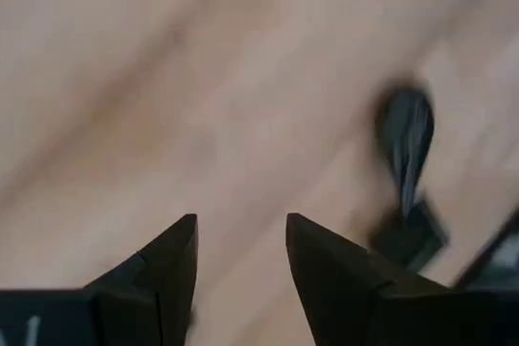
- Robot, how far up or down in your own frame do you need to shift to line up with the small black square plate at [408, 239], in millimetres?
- 79 mm down
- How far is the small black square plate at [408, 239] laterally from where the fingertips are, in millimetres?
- 147 mm to the right
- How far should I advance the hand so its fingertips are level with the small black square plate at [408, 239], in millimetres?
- around 122 mm
